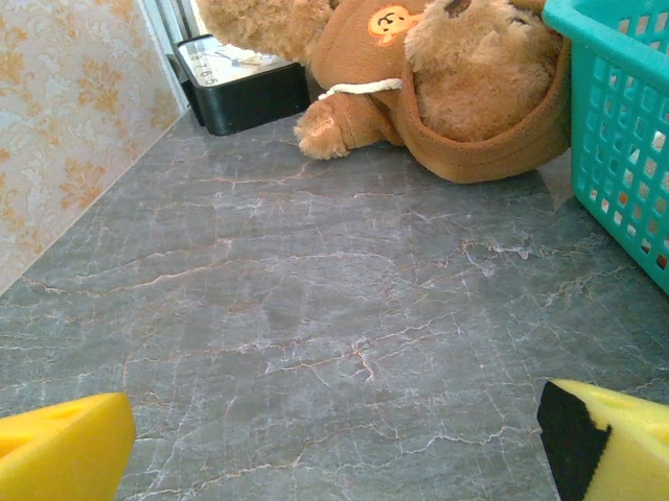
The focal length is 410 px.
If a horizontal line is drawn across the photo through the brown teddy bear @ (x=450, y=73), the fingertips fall below it.
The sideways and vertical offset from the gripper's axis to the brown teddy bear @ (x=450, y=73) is 0.064m to the right and 0.062m up.
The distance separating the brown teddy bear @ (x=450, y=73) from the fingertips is 0.203m.
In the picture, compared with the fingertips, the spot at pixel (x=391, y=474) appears lower.
